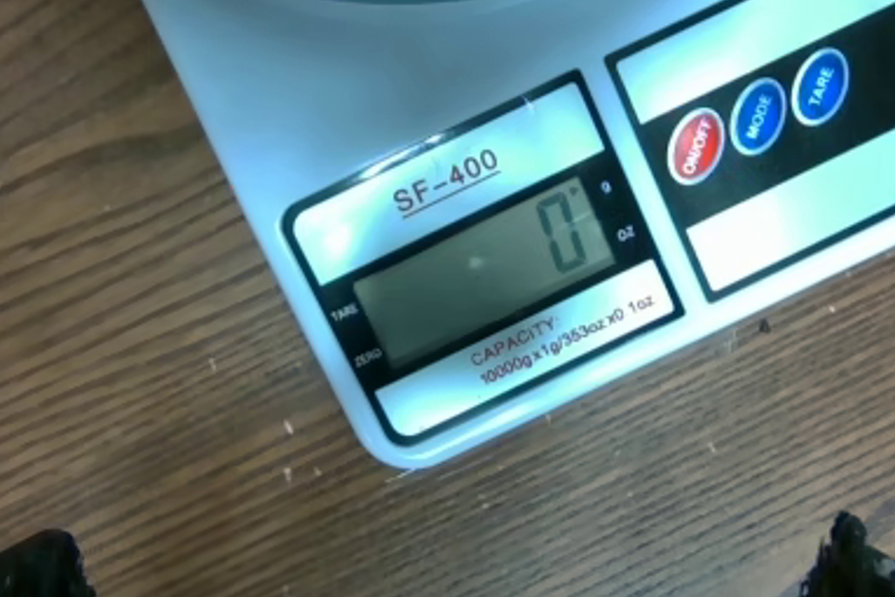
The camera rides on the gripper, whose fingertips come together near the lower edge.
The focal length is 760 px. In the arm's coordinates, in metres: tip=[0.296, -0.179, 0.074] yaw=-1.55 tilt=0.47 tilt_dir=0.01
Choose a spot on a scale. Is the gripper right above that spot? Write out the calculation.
Scale: pixel (556, 167)
Spot straight below the gripper: (458, 458)
Error right in the picture ≈ 0.020 m
Error up in the picture ≈ 0.064 m
Picture right, in the arm's axes = (cos(yaw), sin(yaw)) = (cos(-1.55), sin(-1.55)) = (0.021, -1.000)
Picture up, in the arm's axes = (-sin(yaw), cos(yaw)) = (1.000, 0.021)
Move = error right × picture right + error up × picture up = 0.020 × (0.021, -1.000) + 0.064 × (1.000, 0.021) = (0.064, -0.019) m
Goal = tip + move = (0.296, -0.179) + (0.064, -0.019) = (0.360, -0.198) m
Length of the move = √(0.064² + (-0.019)²) = 0.067 m
Lined up (within 0.02 m)? 0.067 ≥ 0.02, so no
